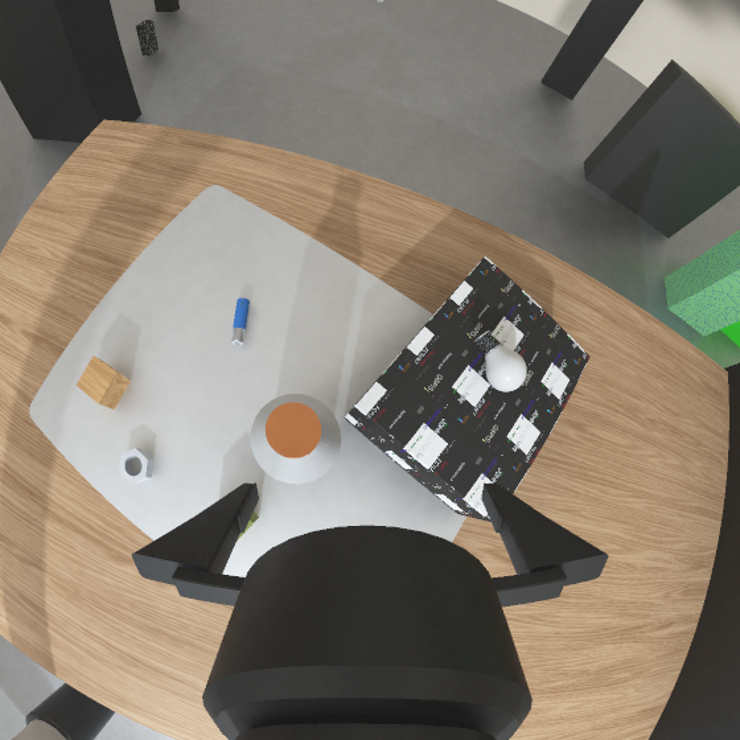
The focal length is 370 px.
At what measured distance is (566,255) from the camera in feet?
4.396

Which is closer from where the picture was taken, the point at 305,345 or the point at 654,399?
the point at 305,345

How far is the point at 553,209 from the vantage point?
1404 mm

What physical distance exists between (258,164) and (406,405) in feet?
1.295

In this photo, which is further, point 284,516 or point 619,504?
point 619,504

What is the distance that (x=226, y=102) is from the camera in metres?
1.272

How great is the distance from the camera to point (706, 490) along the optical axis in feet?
1.497

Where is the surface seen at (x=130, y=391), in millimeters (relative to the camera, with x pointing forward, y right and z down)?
(351, -262, 24)

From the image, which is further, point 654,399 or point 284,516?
point 654,399

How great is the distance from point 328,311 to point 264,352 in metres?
0.084

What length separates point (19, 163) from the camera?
1029mm

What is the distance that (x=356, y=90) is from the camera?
140.9 centimetres

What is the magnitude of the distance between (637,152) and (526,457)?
181.7 centimetres

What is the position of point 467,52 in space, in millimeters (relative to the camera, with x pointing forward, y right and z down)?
(1732, 622, -2034)

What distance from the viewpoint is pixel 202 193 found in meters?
0.428

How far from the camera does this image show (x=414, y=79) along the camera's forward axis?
1.513 metres

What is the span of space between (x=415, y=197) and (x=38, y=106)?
70.53 inches

